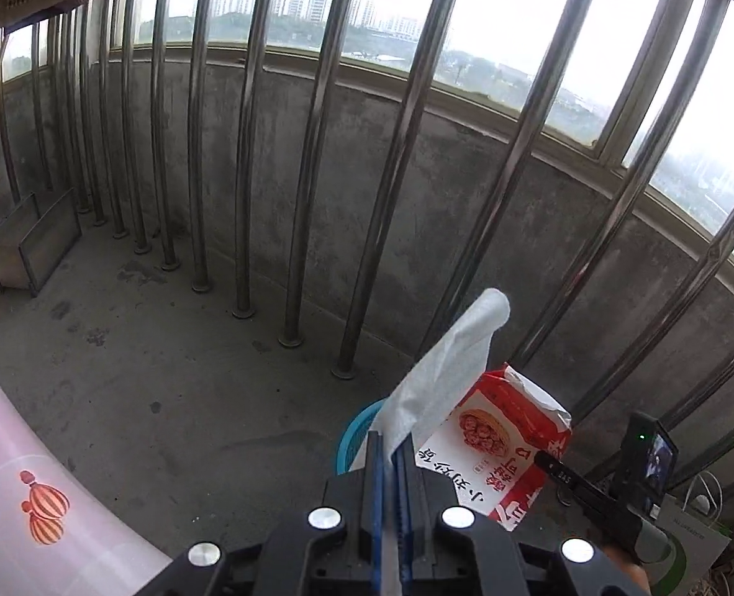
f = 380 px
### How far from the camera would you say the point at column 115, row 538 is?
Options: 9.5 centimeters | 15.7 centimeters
15.7 centimeters

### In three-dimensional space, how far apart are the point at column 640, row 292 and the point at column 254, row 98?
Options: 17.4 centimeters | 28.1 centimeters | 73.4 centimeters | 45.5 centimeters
73.4 centimeters

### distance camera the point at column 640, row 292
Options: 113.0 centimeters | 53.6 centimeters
53.6 centimeters

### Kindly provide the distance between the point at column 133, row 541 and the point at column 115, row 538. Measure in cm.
1.4 centimeters

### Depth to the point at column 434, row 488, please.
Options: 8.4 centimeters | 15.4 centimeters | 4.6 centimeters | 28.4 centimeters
8.4 centimeters

